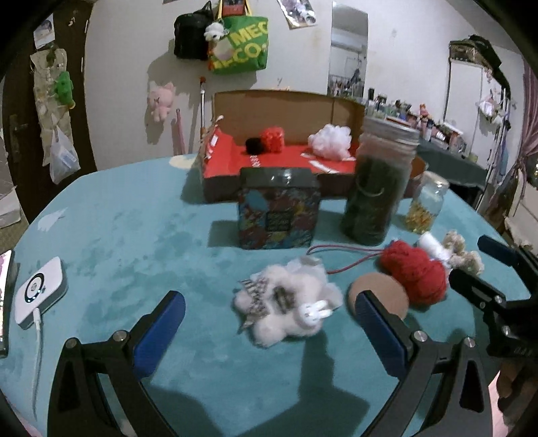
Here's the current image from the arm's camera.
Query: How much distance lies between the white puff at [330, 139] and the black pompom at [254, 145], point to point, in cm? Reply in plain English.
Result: A straight line from the white puff at [330, 139] to the black pompom at [254, 145] would be 15.6 cm long.
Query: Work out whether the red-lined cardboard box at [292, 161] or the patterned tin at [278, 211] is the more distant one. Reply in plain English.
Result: Of the red-lined cardboard box at [292, 161] and the patterned tin at [278, 211], the more distant from the viewpoint is the red-lined cardboard box.
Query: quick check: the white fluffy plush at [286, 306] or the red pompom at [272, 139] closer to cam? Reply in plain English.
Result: From the camera's viewpoint, the closer of the white fluffy plush at [286, 306] and the red pompom at [272, 139] is the white fluffy plush.
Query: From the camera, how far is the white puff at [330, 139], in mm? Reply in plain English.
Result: From where the picture was taken, the white puff at [330, 139] is about 382 mm away.
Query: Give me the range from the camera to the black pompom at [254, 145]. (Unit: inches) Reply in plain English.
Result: Measured from the camera, the black pompom at [254, 145] is 15.2 in away.
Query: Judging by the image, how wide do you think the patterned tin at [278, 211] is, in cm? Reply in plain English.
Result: A gripper closing on the patterned tin at [278, 211] needs an opening of about 6.6 cm.
